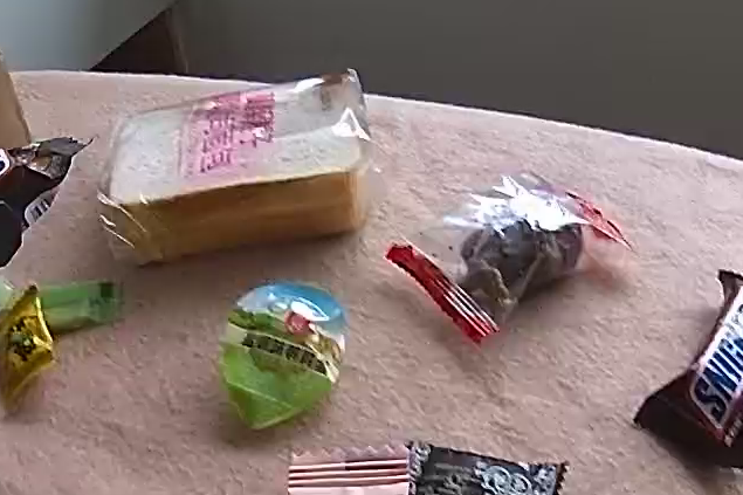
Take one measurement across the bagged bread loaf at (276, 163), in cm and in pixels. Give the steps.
True span ~ 10.5 cm
Edge pixels: (103, 195), (370, 147)
Span in the image = sqrt((370 - 103)**2 + (195 - 147)**2) = 271 px
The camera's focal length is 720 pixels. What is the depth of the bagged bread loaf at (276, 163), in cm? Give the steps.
Depth = focal length * true span / span in the image = 720 * 10.5 / 271 = 27.9 cm
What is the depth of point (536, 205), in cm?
25.0
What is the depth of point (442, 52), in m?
0.767
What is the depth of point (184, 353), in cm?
25.5
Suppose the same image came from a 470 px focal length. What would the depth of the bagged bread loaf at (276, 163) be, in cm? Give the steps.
Depth = focal length * true span / span in the image = 470 * 10.5 / 271 = 18.2 cm
